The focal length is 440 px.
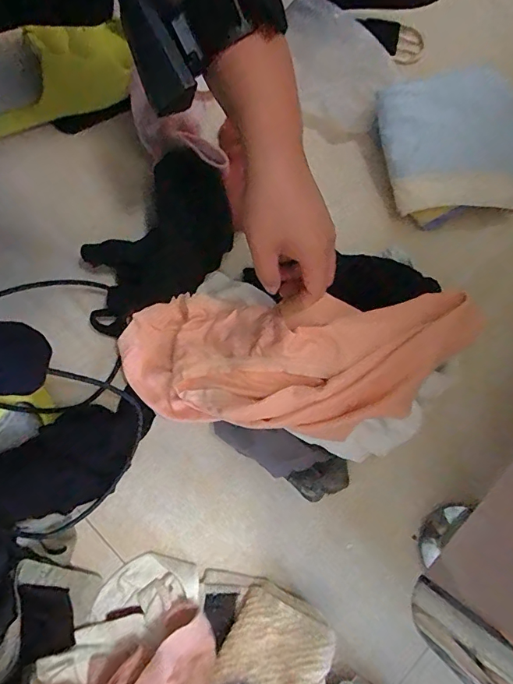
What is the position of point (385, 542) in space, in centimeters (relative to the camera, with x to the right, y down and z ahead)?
(12.7, 19.8, 43.7)

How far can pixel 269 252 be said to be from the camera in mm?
329

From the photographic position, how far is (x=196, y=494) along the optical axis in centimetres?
44.0

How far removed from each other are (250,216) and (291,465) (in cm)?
23.2

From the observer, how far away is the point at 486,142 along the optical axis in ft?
1.571

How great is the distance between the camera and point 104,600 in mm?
411

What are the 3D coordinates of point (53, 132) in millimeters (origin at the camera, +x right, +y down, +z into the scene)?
(-233, -240, 508)

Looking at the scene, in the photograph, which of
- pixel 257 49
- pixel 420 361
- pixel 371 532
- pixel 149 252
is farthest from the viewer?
pixel 149 252

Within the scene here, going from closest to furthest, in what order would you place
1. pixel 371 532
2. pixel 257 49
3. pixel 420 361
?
pixel 257 49
pixel 420 361
pixel 371 532

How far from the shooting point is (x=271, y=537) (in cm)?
42.9

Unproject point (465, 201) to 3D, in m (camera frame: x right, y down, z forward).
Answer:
(0.230, -0.155, 0.488)

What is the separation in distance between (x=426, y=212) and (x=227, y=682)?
493 millimetres

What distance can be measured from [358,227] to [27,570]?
0.509 metres

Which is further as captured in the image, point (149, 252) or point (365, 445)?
point (149, 252)

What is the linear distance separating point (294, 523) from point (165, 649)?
15.1 cm

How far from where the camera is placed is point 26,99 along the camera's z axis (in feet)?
1.623

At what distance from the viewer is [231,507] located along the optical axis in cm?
43.7

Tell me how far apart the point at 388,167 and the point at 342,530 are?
1.302 ft

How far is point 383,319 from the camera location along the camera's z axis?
1.309 feet

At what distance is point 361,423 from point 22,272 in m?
0.383

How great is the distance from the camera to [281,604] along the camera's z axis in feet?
1.272

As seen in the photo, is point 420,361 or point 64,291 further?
point 64,291
